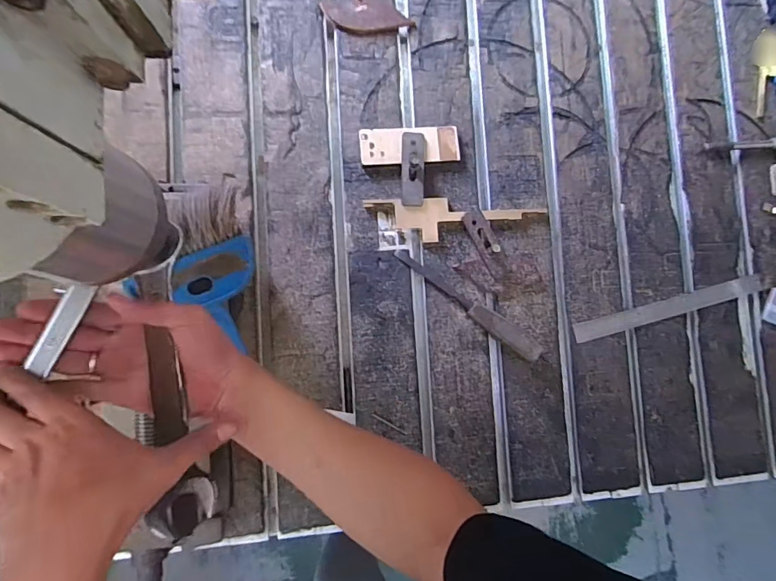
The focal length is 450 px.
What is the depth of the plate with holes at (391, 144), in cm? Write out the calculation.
Edges: (359, 148), (459, 143)
Actual span ≈ 13.6 cm
Span in the image = √((459 − 359)² + (148 − 143)²) = 100 px
Depth = focal length × actual span ÷ span in the image = 450 × 13.6 ÷ 100 = 61.2 cm
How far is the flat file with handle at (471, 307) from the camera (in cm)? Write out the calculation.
Edges: (393, 253), (541, 356)
Actual span ≈ 23.9 cm
Span in the image = √((541 − 393)² + (356 − 253)²) = 180 px
Depth = focal length × actual span ÷ span in the image = 450 × 23.9 ÷ 180 = 59.8 cm
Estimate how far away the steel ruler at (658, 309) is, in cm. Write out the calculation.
Edges: (573, 335), (767, 280)
Actual span ≈ 29.3 cm
Span in the image = √((767 − 573)² + (335 − 280)²) = 202 px
Depth = focal length × actual span ÷ span in the image = 450 × 29.3 ÷ 202 = 65.3 cm
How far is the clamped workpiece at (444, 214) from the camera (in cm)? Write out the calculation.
Edges: (385, 216), (546, 211)
Actual span ≈ 22.0 cm
Span in the image = √((546 − 385)² + (216 − 211)²) = 161 px
Depth = focal length × actual span ÷ span in the image = 450 × 22.0 ÷ 161 = 61.5 cm
